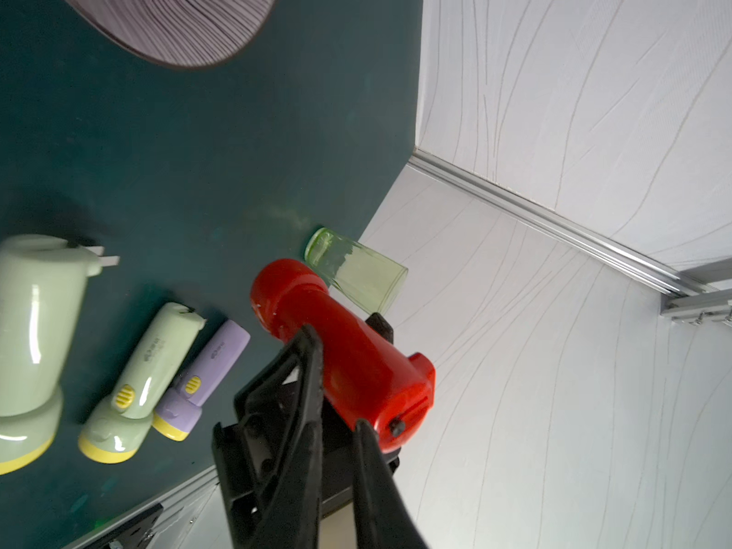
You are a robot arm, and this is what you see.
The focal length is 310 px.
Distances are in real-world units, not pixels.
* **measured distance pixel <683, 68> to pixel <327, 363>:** 46.3 centimeters
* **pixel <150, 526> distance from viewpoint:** 42.6 centimeters
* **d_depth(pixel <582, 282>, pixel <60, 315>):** 49.9 centimeters
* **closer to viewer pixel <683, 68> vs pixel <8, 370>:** pixel <8, 370>
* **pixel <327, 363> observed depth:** 13.7 centimeters
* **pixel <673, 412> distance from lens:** 58.6 centimeters
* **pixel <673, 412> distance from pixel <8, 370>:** 85.5 centimeters
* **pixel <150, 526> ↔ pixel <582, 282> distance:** 83.4 centimeters
